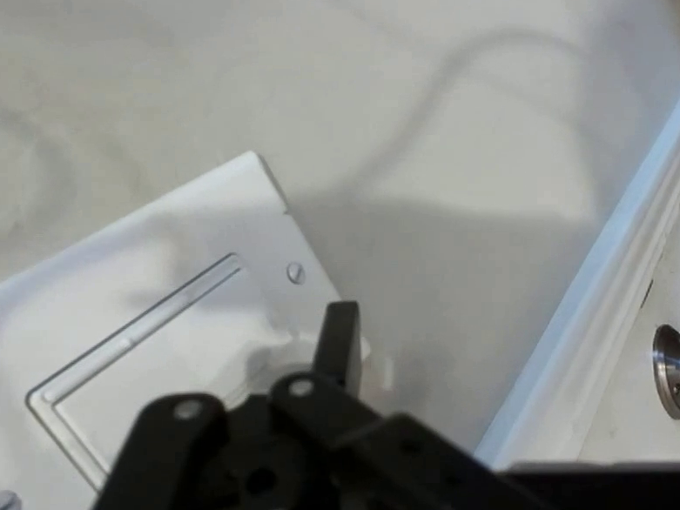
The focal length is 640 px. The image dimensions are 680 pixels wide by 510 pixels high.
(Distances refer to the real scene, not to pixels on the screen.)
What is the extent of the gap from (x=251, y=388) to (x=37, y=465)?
5.5 centimetres

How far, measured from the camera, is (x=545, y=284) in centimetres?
32.9

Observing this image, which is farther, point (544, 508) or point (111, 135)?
point (111, 135)

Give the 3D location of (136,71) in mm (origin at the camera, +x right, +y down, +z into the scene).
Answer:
(-57, -52, 190)

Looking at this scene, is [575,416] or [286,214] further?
[575,416]

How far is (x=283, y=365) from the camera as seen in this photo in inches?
7.56

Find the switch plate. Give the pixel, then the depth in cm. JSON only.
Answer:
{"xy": [115, 319], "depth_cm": 16.3}

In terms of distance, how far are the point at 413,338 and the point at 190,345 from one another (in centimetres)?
9.9

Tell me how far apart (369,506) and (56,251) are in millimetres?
106

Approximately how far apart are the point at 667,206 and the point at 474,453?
12.38 inches

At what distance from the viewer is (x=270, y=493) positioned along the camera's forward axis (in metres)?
0.116

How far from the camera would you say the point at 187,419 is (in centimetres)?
10.6

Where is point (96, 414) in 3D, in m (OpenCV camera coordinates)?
(-0.055, 0.037, 0.153)

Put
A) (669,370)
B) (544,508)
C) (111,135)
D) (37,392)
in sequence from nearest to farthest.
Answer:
(544,508)
(37,392)
(111,135)
(669,370)

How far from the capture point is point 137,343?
164 mm

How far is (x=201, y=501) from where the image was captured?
0.327 ft

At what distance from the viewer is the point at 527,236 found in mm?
327

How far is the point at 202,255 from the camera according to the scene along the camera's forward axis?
0.606 ft
